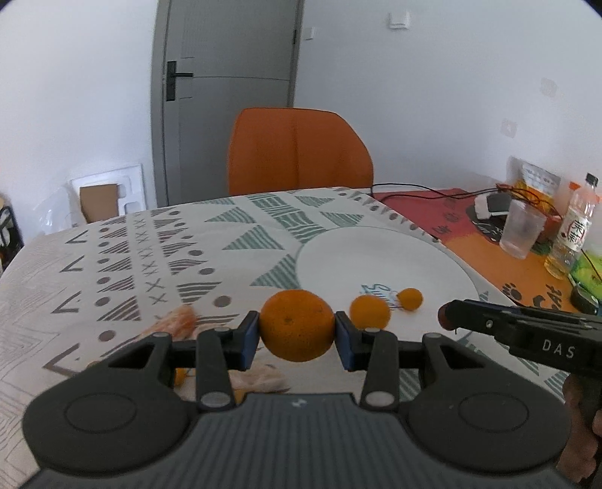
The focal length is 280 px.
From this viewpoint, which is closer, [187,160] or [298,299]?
[298,299]

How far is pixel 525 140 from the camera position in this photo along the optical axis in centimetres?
56.9

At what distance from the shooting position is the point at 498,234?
0.521 metres

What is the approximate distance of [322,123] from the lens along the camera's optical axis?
817 millimetres

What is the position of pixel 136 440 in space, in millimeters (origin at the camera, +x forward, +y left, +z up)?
(40, 33, -39)

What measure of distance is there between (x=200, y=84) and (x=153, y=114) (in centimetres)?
31.2

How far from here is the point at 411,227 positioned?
0.438 metres

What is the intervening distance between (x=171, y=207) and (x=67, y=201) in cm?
116.6

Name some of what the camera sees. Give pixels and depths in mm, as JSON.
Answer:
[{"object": "plate", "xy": [384, 260], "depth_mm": 346}]

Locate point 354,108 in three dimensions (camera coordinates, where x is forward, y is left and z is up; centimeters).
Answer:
(119.2, -26.3, 68.1)

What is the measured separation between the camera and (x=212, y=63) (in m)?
1.256

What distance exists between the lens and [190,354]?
0.091 m

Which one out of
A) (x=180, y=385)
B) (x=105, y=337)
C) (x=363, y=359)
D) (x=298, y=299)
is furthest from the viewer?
(x=105, y=337)

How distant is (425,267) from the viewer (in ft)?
1.079

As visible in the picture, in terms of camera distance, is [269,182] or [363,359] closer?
[363,359]

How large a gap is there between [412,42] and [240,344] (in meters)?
1.185

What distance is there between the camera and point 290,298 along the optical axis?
13.8cm

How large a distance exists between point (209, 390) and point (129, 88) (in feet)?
5.402
